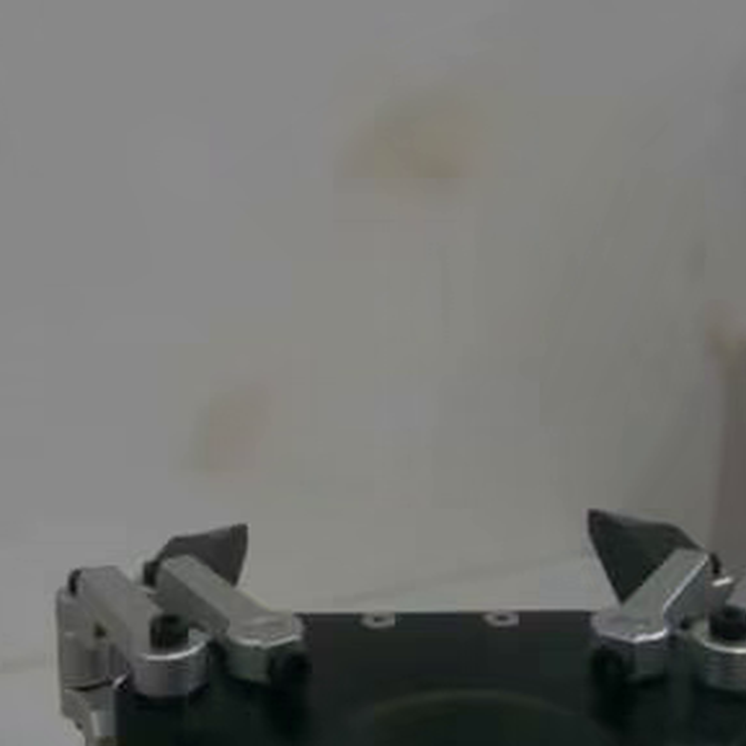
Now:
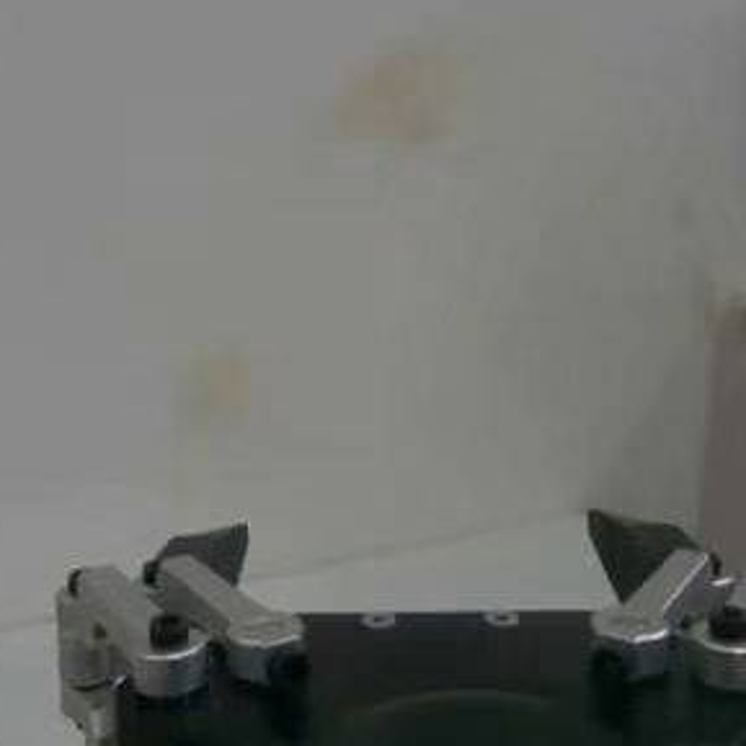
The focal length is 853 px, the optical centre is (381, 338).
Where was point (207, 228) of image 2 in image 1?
[225, 271]
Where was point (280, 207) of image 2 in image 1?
[296, 250]
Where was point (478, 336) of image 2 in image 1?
[492, 377]
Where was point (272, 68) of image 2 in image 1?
[290, 114]
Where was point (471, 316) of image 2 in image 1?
[484, 356]
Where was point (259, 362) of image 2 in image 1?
[275, 402]
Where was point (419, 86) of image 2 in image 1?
[434, 131]
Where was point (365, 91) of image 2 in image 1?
[381, 136]
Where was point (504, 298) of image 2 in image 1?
[518, 338]
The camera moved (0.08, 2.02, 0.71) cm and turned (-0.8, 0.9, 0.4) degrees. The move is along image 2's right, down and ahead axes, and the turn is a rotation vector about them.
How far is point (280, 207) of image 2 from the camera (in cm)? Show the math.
In image 1: (296, 250)
Lens distortion: small
Corrected for the turn = (296, 250) rotated by (0.8, -0.9, -0.4) degrees = (282, 238)
Shift in y = 238 - 207 = 31 px
Pixels from centre = 238 - 338 = -100 px
Depth = (focal length * move down - pixels from centre * move ahead) / shift = (853 * 2.02 - (-100) * 0.71) / 31 = (1723.06 - (-71)) / 31 = 1794.06 / 31 = 57.9 cm
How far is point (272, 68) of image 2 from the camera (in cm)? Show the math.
In image 1: (290, 114)
Lens distortion: small
Corrected for the turn = (290, 114) rotated by (0.8, -0.9, -0.4) degrees = (274, 101)
Shift in y = 101 - 68 = 33 px
Pixels from centre = 101 - 338 = -237 px
Depth = (focal length * move down - pixels from centre * move ahead) / shift = (853 * 2.02 - (-237) * 0.71) / 33 = (1723.06 - (-168.27)) / 33 = 1891.33 / 33 = 57.3 cm
